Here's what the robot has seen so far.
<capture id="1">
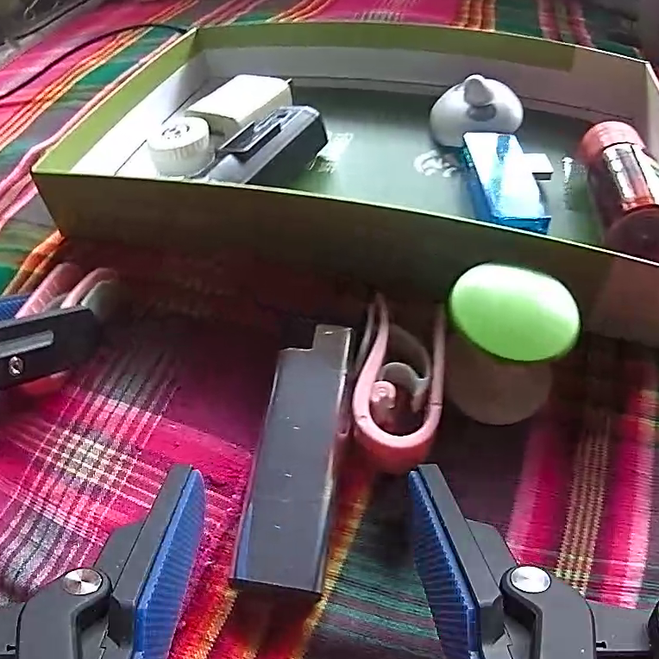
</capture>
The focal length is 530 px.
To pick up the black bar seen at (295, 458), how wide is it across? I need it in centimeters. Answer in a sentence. The physical width of the black bar seen at (295, 458) comes out to 1.9 cm.
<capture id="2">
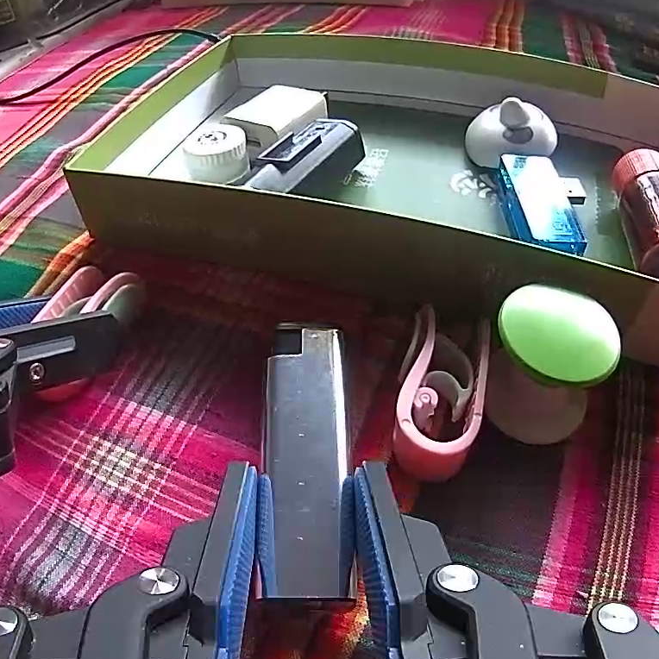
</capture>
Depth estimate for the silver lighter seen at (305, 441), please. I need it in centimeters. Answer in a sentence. From the lens, the silver lighter seen at (305, 441) is about 12.6 cm away.
